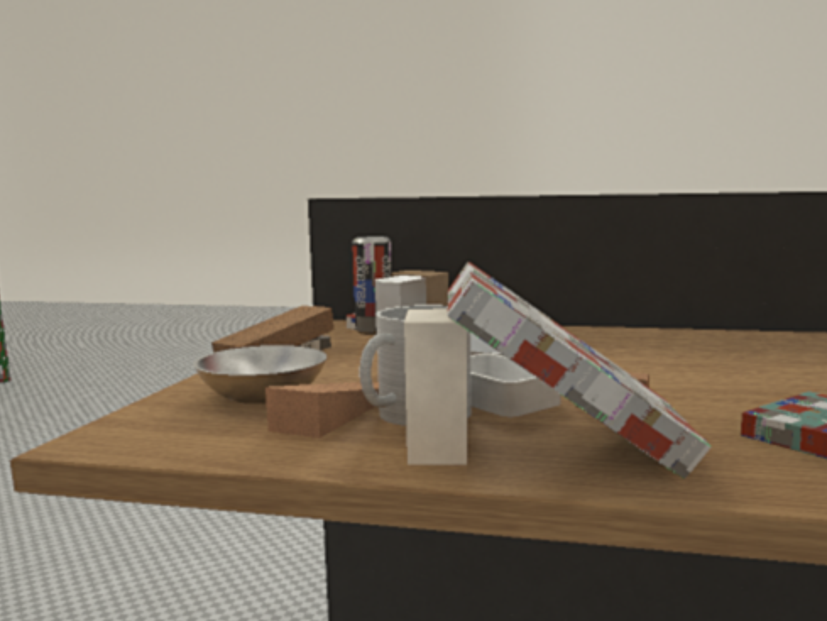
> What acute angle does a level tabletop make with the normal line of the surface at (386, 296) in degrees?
0 degrees
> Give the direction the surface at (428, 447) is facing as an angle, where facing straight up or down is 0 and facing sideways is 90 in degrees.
90 degrees
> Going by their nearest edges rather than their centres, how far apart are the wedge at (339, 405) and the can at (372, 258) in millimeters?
264 mm
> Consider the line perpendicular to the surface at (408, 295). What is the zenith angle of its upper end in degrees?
90 degrees
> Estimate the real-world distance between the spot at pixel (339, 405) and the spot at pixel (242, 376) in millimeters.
104 mm
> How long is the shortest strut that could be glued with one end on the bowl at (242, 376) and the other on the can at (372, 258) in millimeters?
263 mm
